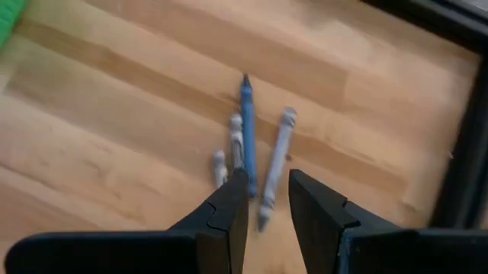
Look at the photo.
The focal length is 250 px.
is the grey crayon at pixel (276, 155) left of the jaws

No.

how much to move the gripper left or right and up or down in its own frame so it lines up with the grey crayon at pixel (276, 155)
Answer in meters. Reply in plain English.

Move the gripper 0.010 m to the right and 0.022 m down.

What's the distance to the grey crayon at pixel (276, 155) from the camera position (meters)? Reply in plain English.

Close to 0.185 m.

